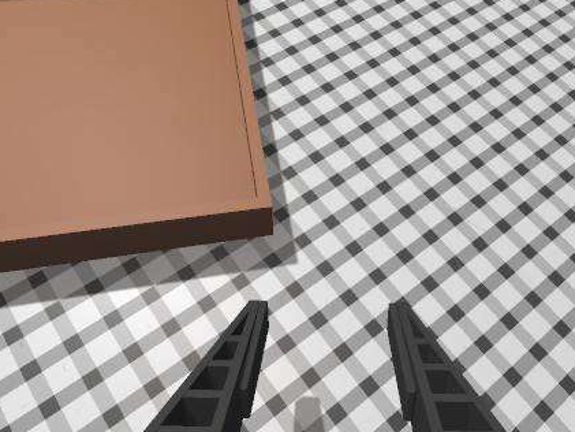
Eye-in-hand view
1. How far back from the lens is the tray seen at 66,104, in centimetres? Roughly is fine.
21
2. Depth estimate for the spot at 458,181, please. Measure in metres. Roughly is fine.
0.20
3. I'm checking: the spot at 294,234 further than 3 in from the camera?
Yes.
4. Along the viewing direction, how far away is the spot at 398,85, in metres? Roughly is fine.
0.22
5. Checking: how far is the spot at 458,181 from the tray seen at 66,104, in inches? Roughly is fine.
7
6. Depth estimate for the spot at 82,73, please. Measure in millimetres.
219
